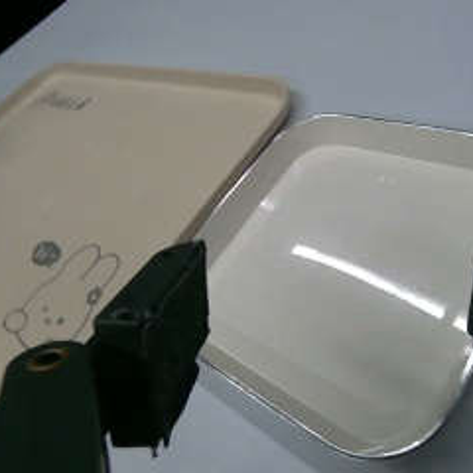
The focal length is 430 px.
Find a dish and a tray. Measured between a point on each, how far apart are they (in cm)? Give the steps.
Dish: pixel (373, 245), depth ≈ 20.5 cm
Tray: pixel (77, 186), depth ≈ 33.4 cm
Offset across the image ≈ 21.2 cm
Depth offset = 33.4 − 20.5 = 12.9 cm
Distance = √(offset across the image² + depth offset²) = √(21.2² + 12.9²) = 24.8 cm
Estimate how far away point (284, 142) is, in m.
0.253
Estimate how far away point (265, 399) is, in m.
0.169
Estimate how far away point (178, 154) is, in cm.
30.9
